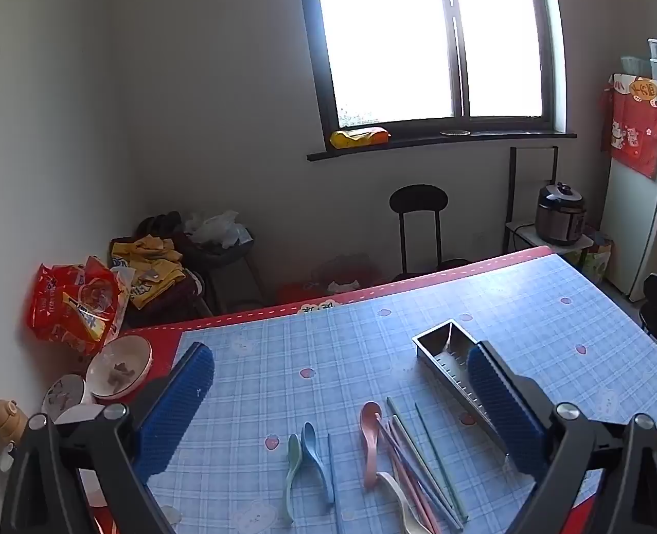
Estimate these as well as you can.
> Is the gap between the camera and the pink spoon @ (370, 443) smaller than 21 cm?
nope
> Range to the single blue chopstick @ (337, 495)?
about 37.1 cm
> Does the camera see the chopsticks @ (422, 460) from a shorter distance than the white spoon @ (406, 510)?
nope
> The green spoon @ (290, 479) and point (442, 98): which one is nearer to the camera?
the green spoon @ (290, 479)
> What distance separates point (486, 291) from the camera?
about 69.2 cm
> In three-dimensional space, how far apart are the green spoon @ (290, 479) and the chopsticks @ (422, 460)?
about 19.6 cm
